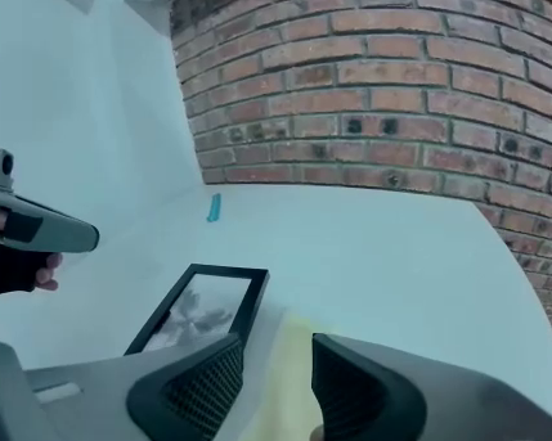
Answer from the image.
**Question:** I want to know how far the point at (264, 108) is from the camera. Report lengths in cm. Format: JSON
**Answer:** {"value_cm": 46.9}

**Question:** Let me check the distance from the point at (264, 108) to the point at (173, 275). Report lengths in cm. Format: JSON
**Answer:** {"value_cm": 44.4}

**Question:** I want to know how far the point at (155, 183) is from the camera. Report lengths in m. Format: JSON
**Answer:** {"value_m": 0.526}

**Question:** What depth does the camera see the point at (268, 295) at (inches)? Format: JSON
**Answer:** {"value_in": 8.0}

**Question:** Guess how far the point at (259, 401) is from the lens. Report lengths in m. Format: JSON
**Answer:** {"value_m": 0.107}

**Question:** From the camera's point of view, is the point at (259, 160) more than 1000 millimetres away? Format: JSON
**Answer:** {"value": false}

